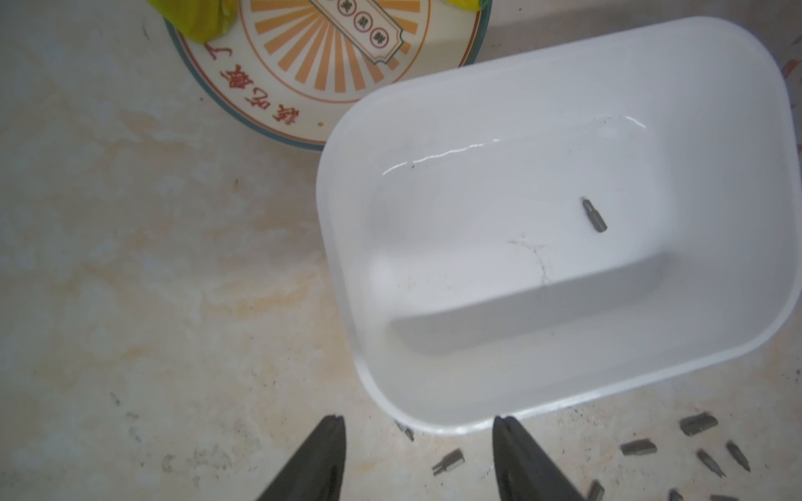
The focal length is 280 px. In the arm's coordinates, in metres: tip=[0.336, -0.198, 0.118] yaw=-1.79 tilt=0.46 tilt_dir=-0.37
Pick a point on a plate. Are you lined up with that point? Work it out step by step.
Plate: at (330, 64)
Where the gripper would land: (397, 335)
Error right in the image ≈ -0.043 m
Error up in the image ≈ 0.171 m
Image right, in the arm's axes = (cos(yaw), sin(yaw)) = (cos(-1.79), sin(-1.79)) = (-0.217, -0.976)
Image up, in the arm's axes = (-sin(yaw), cos(yaw)) = (0.976, -0.217)
Move = error right * image right + error up * image up = -0.043 * (-0.217, -0.976) + 0.171 * (0.976, -0.217) = (0.176, 0.005) m
Goal = tip + move = (0.336, -0.198) + (0.176, 0.005) = (0.512, -0.193) m
Distance to move = sqrt(0.176^2 + 0.005^2) = 0.176 m
Lined up (within 0.02 m)? 0.176 >= 0.02, so no
